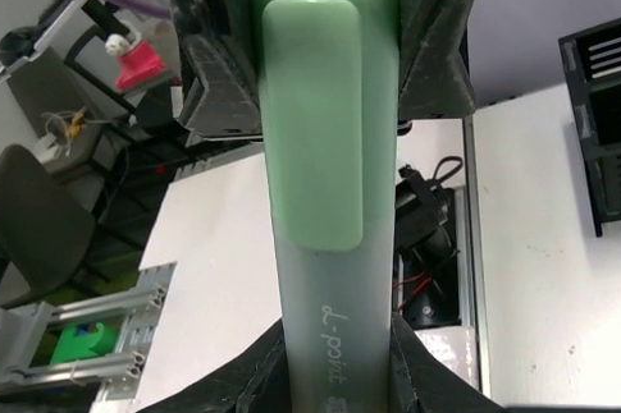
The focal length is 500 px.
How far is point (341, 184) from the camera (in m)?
0.087
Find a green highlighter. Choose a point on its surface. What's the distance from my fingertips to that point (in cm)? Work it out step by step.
Where the fingertips would meet: pixel (342, 321), depth ≈ 14.9 cm
Green highlighter: pixel (327, 14), depth ≈ 7.3 cm
Ahead = object depth - fingertip depth = 7.3 - 14.9 = -7.6 cm
Right of the fingertips ≈ 0.1 cm
Down from the fingertips ≈ -5.4 cm
Straight-line distance = √(ahead² + right² + down²) = √((-7.6)² + 0.1² + (-5.4)²) = 9.3 cm
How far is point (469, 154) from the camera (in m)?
0.702
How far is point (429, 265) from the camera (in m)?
0.595
